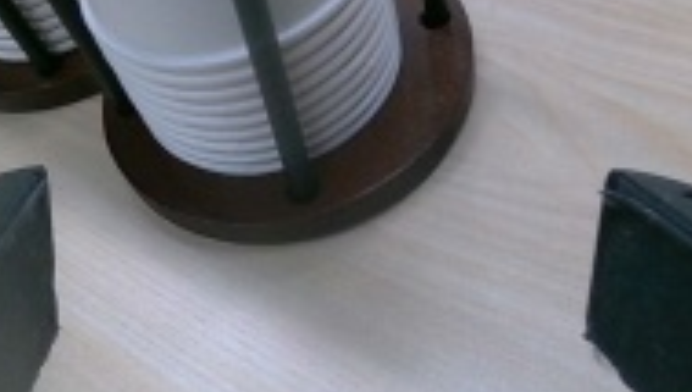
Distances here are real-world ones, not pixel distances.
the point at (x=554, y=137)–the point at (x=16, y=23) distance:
15.6cm
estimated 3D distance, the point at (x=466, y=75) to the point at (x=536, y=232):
4.7cm
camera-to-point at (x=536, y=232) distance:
19.7cm
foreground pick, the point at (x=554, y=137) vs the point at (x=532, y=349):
the point at (x=532, y=349)
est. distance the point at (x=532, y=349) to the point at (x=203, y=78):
9.4cm
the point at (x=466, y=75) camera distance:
21.5cm
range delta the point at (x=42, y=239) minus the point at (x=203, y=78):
-7.9cm
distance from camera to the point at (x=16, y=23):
22.7cm
